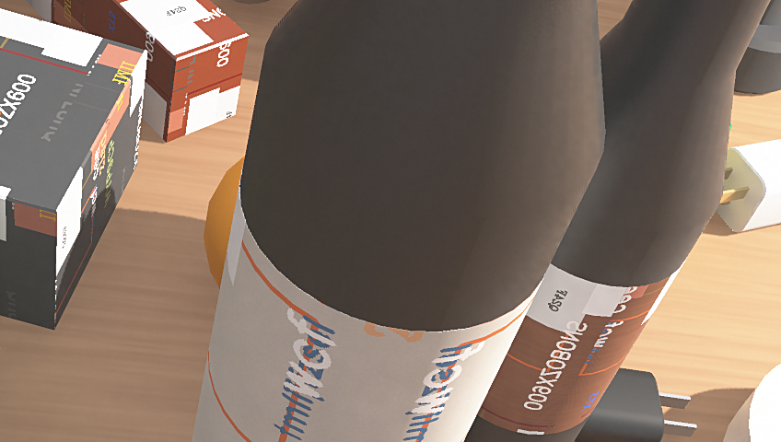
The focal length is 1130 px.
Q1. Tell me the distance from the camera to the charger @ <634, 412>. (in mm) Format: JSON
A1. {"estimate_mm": 415}

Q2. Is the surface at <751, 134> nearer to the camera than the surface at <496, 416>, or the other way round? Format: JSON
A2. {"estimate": "surface at <496, 416>"}

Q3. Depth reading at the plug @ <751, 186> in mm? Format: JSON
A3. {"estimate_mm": 510}

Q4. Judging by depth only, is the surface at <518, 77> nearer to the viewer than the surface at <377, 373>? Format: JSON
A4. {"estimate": true}

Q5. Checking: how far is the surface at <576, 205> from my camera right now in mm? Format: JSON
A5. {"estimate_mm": 241}

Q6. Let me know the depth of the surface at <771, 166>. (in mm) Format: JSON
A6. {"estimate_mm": 512}

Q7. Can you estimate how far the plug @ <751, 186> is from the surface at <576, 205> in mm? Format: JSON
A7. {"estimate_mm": 296}

